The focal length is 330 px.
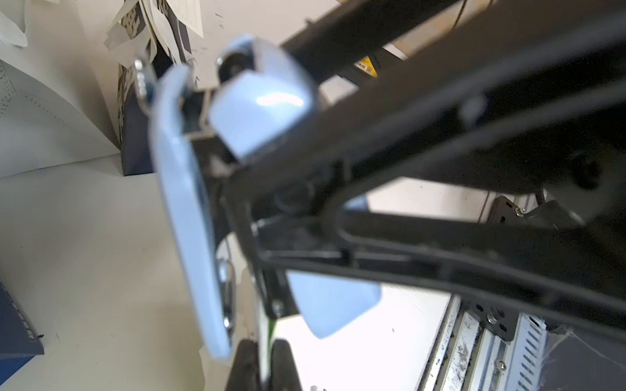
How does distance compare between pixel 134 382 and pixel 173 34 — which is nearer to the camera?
pixel 173 34

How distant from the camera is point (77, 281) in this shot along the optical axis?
11.76 inches

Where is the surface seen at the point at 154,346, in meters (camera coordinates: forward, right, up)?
(0.308, -0.154, -0.136)

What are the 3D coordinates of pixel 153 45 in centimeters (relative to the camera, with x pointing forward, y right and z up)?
(22.4, -12.0, 10.5)

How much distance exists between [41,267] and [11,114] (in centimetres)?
13.9

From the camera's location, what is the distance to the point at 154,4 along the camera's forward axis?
22.2cm

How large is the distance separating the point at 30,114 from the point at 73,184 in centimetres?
8.5

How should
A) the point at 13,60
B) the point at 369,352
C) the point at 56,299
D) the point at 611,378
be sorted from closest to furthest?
the point at 13,60 < the point at 56,299 < the point at 369,352 < the point at 611,378

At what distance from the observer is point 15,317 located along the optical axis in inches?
9.87

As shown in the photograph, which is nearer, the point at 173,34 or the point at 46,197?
the point at 173,34

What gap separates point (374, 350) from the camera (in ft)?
1.300

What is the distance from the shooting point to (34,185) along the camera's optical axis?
311 millimetres

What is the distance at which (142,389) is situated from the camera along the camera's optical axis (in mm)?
292

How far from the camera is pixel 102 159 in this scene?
0.349 meters

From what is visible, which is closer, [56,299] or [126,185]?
[56,299]

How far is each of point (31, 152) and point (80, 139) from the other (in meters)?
0.048

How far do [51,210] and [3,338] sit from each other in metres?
0.130

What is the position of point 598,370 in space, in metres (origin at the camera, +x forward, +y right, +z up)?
(0.502, 0.359, -0.207)

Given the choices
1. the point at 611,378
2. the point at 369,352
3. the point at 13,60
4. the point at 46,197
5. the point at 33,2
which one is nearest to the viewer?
the point at 13,60

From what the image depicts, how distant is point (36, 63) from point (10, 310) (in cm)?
19.6

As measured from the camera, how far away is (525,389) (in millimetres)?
448

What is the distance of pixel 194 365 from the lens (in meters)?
0.316

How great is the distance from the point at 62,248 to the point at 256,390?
329 mm
